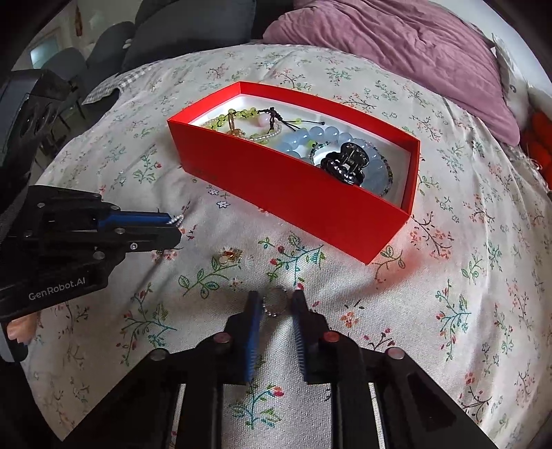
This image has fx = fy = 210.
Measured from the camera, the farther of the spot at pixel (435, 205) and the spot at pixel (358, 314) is the spot at pixel (435, 205).
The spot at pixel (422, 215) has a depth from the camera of 15.7 centimetres.
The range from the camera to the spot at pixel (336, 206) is 11.2 centimetres.
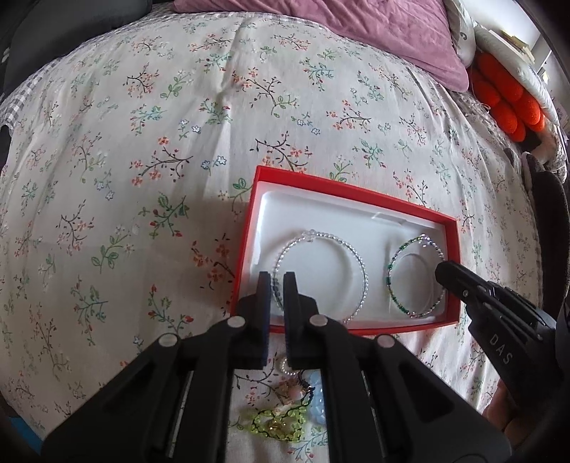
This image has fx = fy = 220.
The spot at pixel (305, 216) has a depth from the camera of 14.2 centimetres.
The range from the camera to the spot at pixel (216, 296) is 15.0 centimetres.
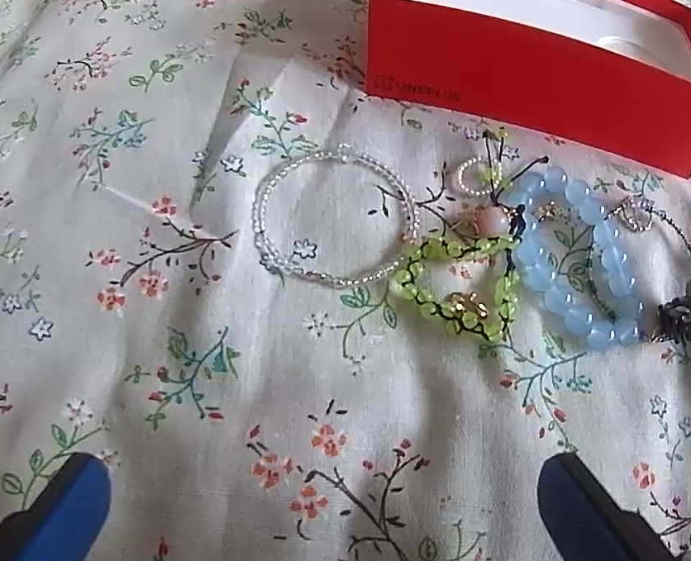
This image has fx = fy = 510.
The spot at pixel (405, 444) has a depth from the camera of 15.8 centimetres.
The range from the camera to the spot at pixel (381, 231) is 19.9 centimetres.
